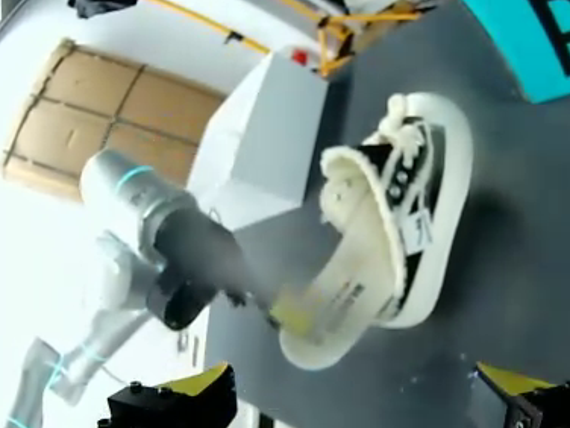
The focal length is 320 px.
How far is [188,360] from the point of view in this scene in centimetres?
132.7

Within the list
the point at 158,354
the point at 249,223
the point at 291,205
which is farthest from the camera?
the point at 158,354

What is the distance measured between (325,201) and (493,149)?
0.600 ft

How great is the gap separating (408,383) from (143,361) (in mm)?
1530

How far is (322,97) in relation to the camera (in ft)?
2.072

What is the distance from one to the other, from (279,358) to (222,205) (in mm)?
315

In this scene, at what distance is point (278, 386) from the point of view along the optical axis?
46.0cm

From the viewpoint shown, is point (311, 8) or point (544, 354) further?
point (311, 8)

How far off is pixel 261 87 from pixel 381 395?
522 mm

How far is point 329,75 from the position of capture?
0.662 metres

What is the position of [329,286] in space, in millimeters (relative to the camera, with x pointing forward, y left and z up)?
(280, -39, -64)

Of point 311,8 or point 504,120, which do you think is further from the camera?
point 311,8

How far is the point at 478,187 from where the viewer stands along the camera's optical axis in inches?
10.88

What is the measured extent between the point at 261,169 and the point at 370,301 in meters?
0.326

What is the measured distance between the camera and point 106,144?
1421 millimetres

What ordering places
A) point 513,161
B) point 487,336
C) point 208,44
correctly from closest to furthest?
point 487,336, point 513,161, point 208,44

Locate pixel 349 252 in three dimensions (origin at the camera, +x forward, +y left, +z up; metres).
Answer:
(0.289, -0.059, -0.035)

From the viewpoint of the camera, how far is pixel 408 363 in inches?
10.97

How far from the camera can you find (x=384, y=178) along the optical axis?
0.252 m

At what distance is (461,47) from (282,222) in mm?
425

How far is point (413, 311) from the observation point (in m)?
0.273

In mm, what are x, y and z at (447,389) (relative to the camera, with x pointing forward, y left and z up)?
(230, -142, -157)

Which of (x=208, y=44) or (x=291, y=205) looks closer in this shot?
(x=291, y=205)
